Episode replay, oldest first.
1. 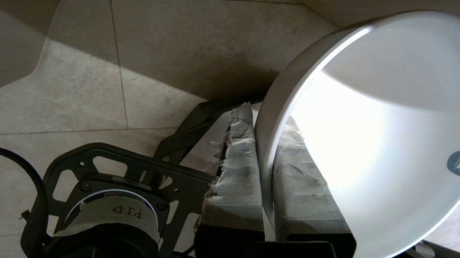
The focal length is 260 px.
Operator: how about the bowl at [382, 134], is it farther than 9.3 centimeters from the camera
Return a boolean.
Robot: True
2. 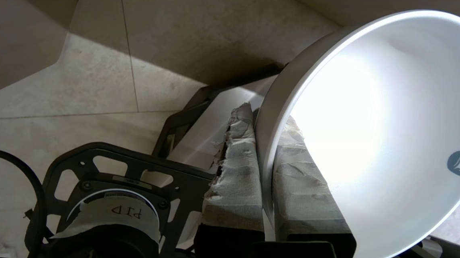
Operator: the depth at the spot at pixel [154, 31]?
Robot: 71.8 centimeters.
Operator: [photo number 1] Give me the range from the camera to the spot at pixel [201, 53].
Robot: 66.7 centimeters.
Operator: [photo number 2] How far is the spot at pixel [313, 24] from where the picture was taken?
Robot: 76.6 centimeters.
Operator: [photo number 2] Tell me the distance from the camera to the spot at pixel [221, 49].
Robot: 76.3 centimeters.
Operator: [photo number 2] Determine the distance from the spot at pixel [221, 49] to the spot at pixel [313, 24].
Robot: 28.5 centimeters.
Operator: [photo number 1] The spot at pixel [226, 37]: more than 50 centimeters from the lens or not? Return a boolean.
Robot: True
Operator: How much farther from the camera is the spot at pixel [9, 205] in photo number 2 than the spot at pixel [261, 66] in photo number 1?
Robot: 17.1 centimeters.
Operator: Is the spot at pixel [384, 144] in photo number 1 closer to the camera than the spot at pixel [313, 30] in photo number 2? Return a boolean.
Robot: True
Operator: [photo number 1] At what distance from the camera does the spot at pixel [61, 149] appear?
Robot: 71.2 centimeters.
